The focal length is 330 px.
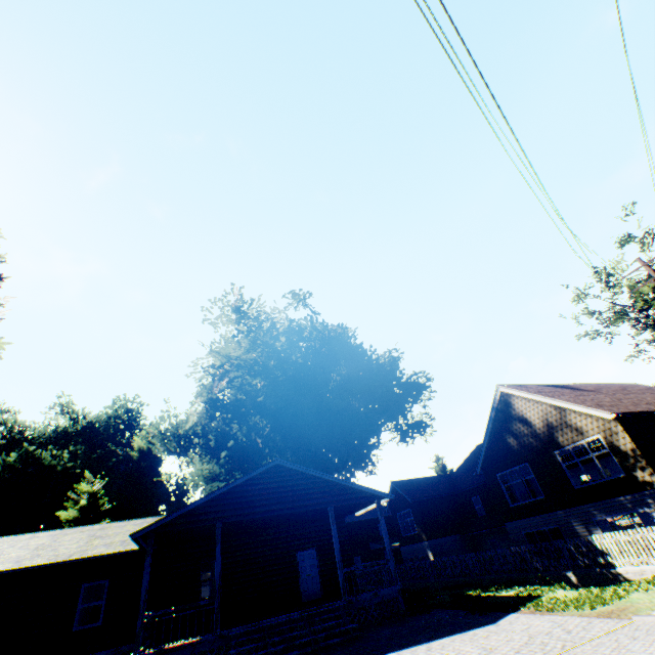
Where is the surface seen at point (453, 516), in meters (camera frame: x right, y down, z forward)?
(12.26, 18.31, 31.77)

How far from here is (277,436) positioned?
31.7m

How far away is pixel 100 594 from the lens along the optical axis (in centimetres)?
2172

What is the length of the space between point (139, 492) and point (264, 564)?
42.2 meters

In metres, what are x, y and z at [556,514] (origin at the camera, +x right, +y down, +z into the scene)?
(13.41, 10.95, 19.20)

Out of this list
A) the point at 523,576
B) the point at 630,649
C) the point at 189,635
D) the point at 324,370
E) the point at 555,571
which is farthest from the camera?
the point at 324,370

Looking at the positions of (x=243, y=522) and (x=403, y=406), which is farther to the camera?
(x=403, y=406)

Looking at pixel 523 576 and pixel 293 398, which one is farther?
pixel 293 398

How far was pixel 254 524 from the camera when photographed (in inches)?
619

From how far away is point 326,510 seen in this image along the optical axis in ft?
53.0

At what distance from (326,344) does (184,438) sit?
17206 mm

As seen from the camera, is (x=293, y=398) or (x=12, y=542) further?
(x=293, y=398)

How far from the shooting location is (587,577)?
1527 cm

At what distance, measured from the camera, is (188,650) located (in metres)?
11.2

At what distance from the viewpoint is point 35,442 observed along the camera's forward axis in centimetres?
5228

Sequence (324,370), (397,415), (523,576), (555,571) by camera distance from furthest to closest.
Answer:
(397,415) > (324,370) > (523,576) > (555,571)

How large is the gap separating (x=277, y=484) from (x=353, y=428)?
23009mm

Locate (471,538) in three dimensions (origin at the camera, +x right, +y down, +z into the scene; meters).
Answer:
(13.60, 19.98, 30.97)

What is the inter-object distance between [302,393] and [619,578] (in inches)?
991

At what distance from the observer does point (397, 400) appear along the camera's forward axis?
40.8 meters

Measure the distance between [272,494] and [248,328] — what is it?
20505 millimetres

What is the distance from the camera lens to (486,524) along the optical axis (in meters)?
28.6

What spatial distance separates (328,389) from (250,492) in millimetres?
20888
